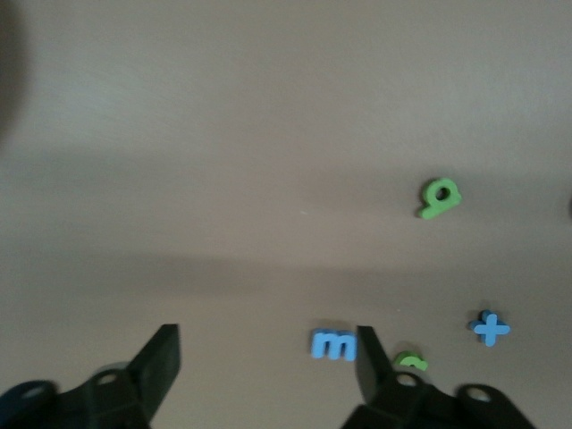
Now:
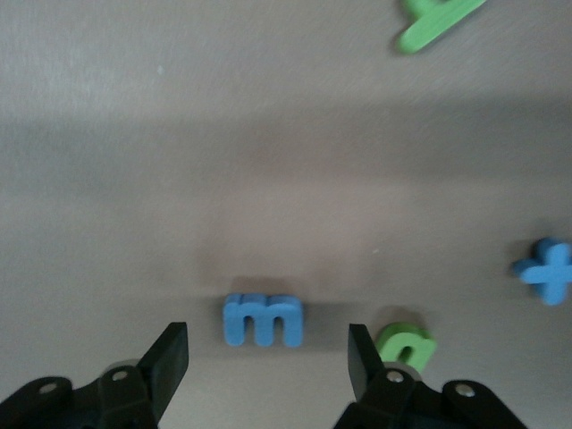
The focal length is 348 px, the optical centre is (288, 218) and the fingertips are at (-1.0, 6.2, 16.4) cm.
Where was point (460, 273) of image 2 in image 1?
[442, 325]
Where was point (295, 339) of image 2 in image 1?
[351, 356]
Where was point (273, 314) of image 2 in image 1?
[341, 341]
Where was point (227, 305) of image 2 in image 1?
[317, 334]
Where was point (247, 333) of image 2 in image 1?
[325, 351]
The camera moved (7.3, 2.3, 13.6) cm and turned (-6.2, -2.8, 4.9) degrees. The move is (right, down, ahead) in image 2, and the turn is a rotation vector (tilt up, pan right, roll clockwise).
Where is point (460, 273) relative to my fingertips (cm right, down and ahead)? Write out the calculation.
Same point in image 1: (442, 325)
Lens distortion: small
Without the rotation = (442, 325) rotated by (6.2, 2.8, -4.9) degrees = (466, 273)
Disparity in x = 466 - 460 = 6 px, too small to triangulate
Depth by eye ≈ 15.8 cm
Right of the camera = (x - centre x) × depth / focal length = (460 - 288) × 15.8 / 348 = 7.8 cm
Down from the camera = (y - centre y) × depth / focal length = (273 - 218) × 15.8 / 348 = 2.5 cm
Offset = (right, down, depth) - fingertips = (7.8, 2.5, 15.8) - (-1.0, 6.2, 16.4) = (8.8, -3.7, -0.6) cm
Would the fingertips close on that exact spot? no
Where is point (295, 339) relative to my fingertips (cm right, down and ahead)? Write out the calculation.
Same point in image 1: (351, 356)
Lens distortion: small
Without the rotation = (351, 356) rotated by (6.2, 2.8, -4.9) degrees = (376, 309)
Disparity in x = 376 - 295 = 81 px
Pixels from centre = 376 - 288 = 88 px
Depth = (focal length × move right - pixels from centre × move ahead) / disparity = (348 × 7.3 - 88 × 13.6) / 81 = (2540.4 - 1196.8) / 81 = 1343.6 / 81 = 16.6 cm
Right of the camera = (x - centre x) × depth / focal length = (295 - 288) × 16.6 / 348 = 0.3 cm
Down from the camera = (y - centre y) × depth / focal length = (339 - 218) × 16.6 / 348 = 5.8 cm
Offset = (right, down, depth) - fingertips = (0.3, 5.8, 16.6) - (-1.0, 6.2, 16.4) = (1.3, -0.4, 0.2) cm
Would the fingertips close on that exact spot? yes
